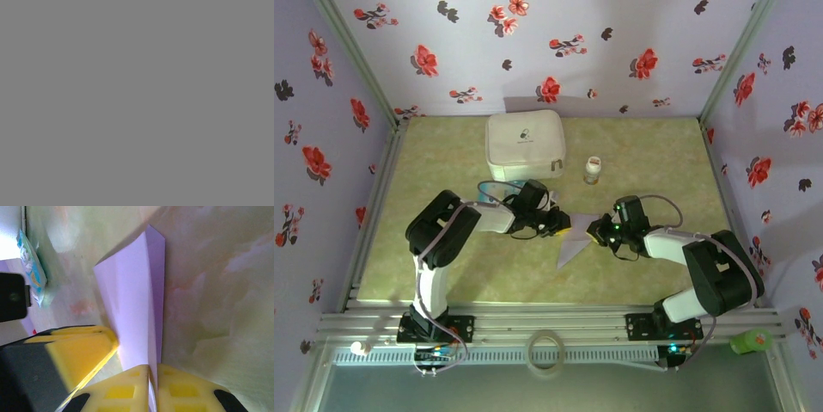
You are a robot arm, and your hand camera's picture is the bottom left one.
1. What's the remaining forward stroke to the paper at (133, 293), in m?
The remaining forward travel before the fingers are even with the paper at (133, 293) is 0.034 m.
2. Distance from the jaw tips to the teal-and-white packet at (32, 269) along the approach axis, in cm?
The along-axis distance from the fingertips to the teal-and-white packet at (32, 269) works out to 16.7 cm.
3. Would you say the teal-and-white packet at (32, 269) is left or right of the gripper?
Horizontally, the teal-and-white packet at (32, 269) is offset from the gripper to the left.
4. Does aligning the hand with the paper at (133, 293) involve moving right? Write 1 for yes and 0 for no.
0
